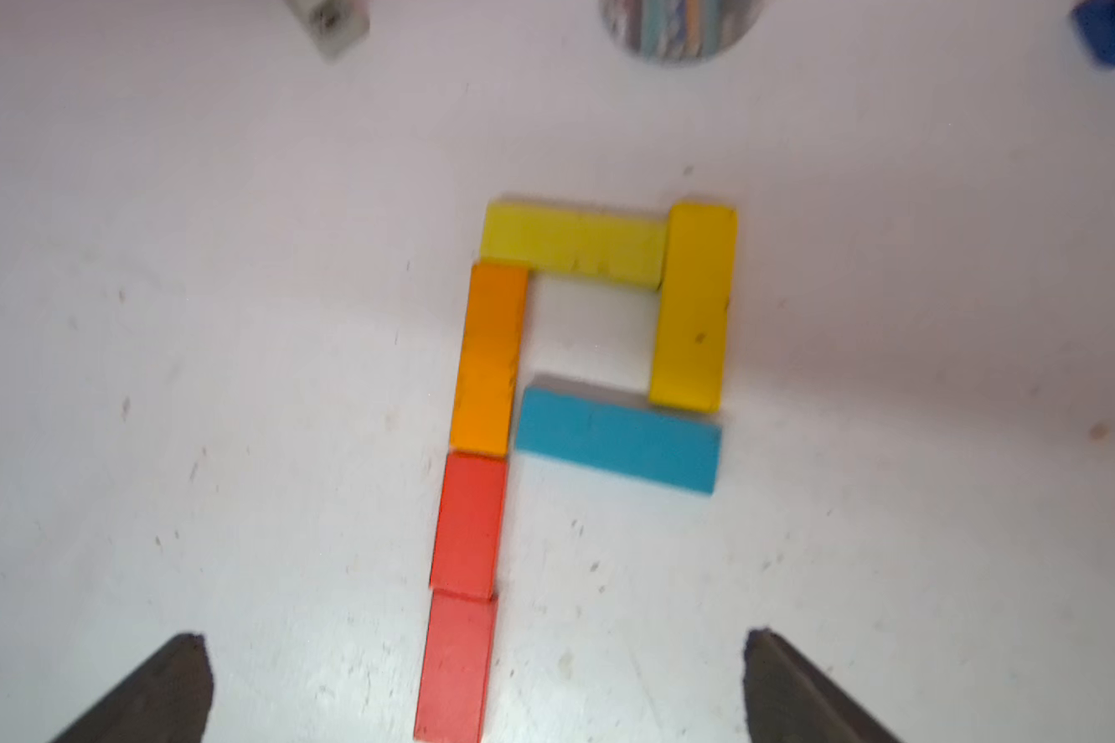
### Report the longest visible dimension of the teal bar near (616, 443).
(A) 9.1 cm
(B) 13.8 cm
A

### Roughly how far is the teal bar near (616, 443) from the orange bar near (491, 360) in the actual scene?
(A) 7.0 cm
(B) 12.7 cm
A

